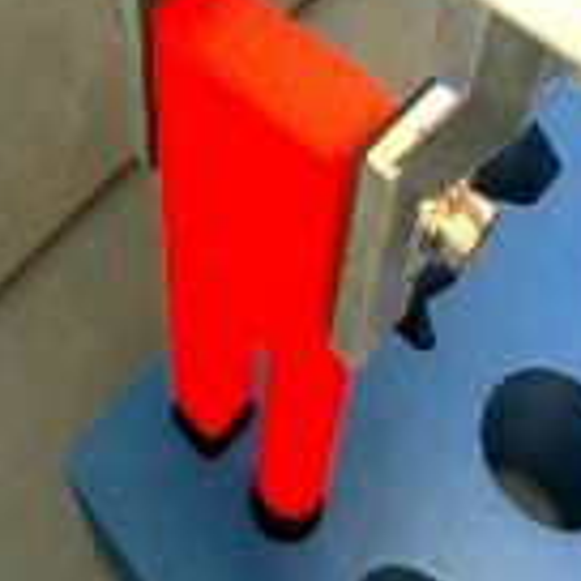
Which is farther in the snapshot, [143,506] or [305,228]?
[143,506]

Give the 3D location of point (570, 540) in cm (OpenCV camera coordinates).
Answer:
(7.9, 5.4, 19.6)

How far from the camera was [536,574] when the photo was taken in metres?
0.191

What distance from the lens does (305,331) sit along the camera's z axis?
14.8 centimetres

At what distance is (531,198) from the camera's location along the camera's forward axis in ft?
0.976

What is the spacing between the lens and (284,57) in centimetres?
13.6

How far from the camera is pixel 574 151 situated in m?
0.275

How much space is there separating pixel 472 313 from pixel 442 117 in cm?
13.2

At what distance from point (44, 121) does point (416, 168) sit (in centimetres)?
24.4

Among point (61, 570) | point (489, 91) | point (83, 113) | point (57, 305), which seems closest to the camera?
point (489, 91)

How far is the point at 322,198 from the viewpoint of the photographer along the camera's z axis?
0.415 ft

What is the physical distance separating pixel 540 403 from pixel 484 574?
0.062 m

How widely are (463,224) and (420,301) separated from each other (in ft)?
0.483

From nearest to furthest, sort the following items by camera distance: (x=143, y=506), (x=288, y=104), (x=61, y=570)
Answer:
(x=288, y=104)
(x=143, y=506)
(x=61, y=570)

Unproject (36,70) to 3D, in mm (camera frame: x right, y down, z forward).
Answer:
(-119, -77, 308)

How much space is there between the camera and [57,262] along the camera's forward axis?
0.310 meters

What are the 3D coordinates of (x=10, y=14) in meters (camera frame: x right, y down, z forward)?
(-0.128, -0.095, 0.301)

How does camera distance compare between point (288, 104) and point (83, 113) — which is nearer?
point (288, 104)

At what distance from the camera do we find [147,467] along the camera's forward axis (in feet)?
0.670

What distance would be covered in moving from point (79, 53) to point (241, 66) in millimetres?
214

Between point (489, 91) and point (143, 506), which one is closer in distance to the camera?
point (489, 91)

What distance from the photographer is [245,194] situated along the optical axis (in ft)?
0.466

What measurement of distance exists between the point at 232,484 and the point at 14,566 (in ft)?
0.325
